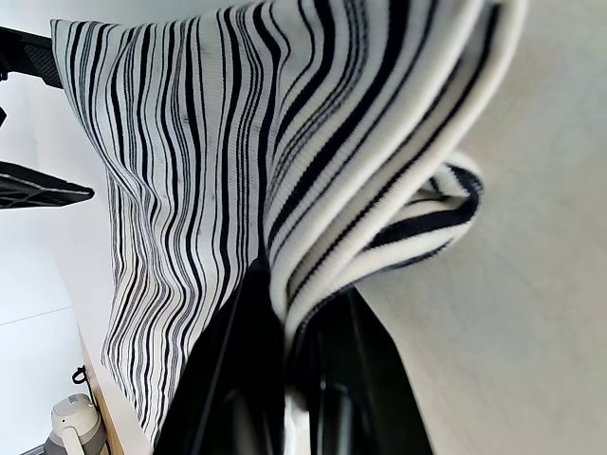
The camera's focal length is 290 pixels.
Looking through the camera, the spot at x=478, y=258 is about 7.0 cm away.
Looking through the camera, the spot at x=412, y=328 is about 8.1 cm away.
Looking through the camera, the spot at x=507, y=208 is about 6.8 cm away.
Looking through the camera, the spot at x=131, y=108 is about 14.8 cm away.
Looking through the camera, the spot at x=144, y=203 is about 15.8 cm away.
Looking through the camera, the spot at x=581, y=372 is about 6.6 cm away.
